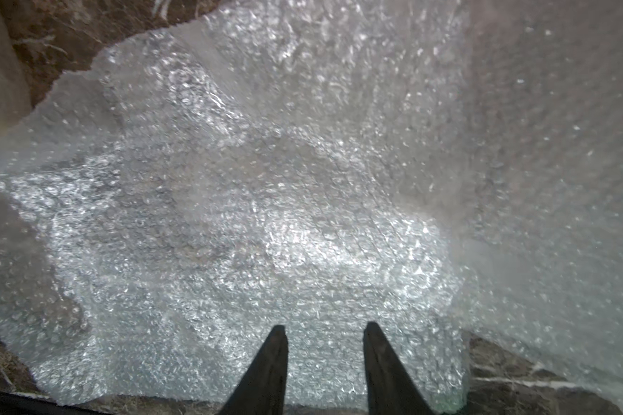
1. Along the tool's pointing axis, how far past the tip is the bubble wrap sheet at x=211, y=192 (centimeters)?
12 cm
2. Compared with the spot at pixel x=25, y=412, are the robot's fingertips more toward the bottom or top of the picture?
top
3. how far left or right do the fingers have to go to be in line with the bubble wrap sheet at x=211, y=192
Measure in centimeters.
10 cm left
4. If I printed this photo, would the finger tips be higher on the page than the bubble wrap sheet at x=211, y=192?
no
